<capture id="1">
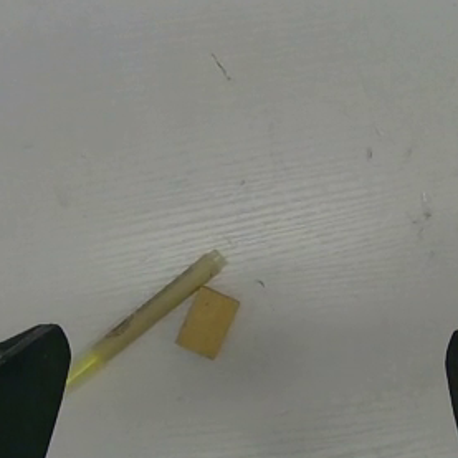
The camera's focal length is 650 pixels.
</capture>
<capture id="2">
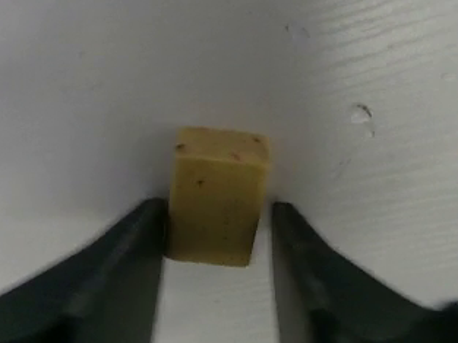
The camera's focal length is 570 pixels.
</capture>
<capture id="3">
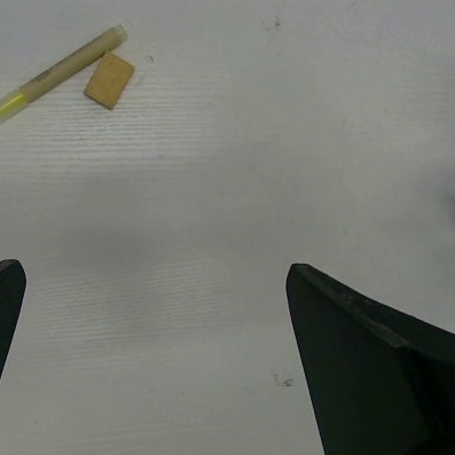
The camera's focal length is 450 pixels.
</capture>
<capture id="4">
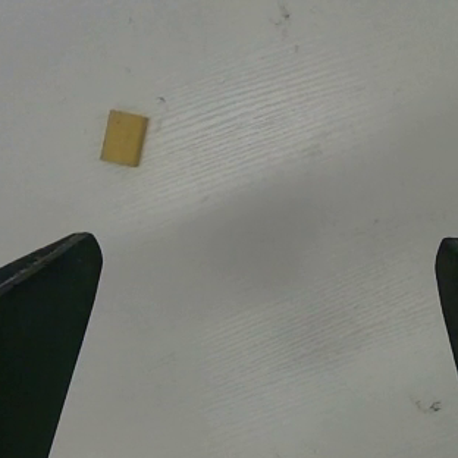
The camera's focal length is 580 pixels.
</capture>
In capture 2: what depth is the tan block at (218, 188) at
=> It's roughly 0.130 m from the lens.
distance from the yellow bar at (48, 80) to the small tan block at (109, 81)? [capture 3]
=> I get 0.040 m.
